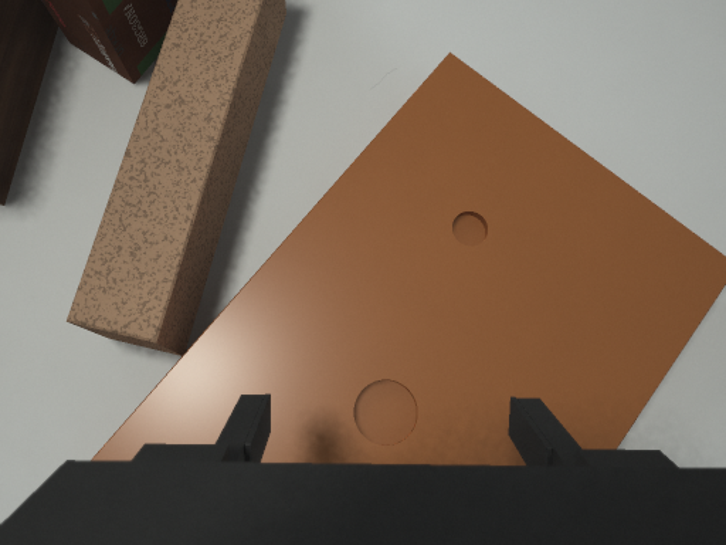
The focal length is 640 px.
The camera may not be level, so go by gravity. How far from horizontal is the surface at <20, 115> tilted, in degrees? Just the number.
90
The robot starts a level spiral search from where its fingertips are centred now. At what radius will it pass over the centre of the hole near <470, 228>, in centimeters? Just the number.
8.0
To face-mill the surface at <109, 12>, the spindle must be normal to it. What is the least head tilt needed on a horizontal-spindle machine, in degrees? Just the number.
0
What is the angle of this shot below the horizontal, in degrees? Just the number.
76
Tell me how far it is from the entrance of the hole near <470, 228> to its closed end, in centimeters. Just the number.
0.5
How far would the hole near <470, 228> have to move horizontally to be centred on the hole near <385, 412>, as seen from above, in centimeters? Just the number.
7.6
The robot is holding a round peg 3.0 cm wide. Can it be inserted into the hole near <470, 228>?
No.
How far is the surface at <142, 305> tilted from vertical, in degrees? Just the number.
90
